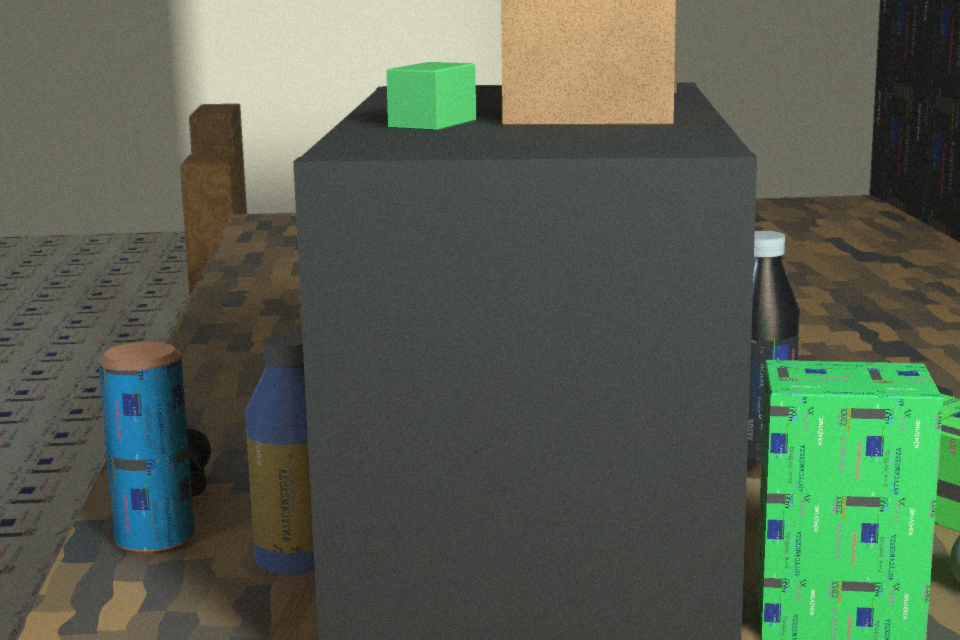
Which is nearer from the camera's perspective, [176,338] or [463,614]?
[463,614]

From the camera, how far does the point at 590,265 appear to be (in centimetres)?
70.8

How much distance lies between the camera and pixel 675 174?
69.4 centimetres

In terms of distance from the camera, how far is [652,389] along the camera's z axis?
723 mm

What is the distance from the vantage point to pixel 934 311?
1.51 m

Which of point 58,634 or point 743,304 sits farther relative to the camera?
point 58,634

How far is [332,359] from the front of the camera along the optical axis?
72.8cm

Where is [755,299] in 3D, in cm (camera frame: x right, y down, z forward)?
(19.8, -1.5, 103.5)

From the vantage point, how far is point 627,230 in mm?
702

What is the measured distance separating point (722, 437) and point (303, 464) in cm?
29.3

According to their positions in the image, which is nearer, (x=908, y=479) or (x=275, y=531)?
(x=908, y=479)

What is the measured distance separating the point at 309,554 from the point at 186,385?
43.0 centimetres

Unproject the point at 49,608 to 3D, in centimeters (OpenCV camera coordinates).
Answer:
(-26.4, 17.7, 88.2)

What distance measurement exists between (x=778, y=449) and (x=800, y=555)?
6.4 cm

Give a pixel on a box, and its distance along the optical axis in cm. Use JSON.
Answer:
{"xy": [847, 500], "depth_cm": 79.6}

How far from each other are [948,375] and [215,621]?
2.419 ft

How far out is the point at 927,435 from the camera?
780 millimetres

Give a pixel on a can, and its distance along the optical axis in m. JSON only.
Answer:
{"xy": [147, 447], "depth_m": 0.932}

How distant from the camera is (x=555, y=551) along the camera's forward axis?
0.75m
